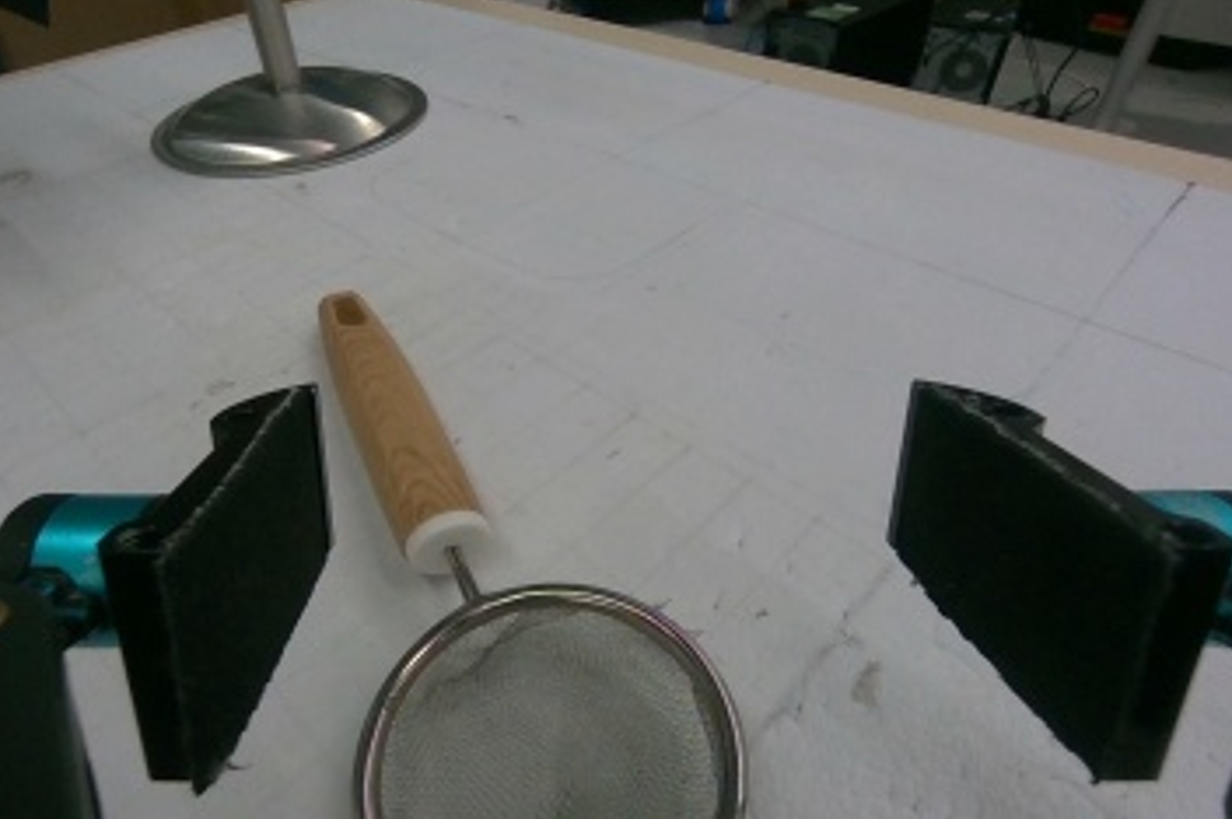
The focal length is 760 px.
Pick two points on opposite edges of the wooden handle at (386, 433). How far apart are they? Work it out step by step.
True span ≈ 2.1 cm
Endpoints: (358, 447), (431, 413)
Apparent span = sqrt((431 - 358)^2 + (447 - 413)^2) = 81 px
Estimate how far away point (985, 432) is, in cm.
8.6
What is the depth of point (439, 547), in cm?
17.0
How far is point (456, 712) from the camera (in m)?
0.154
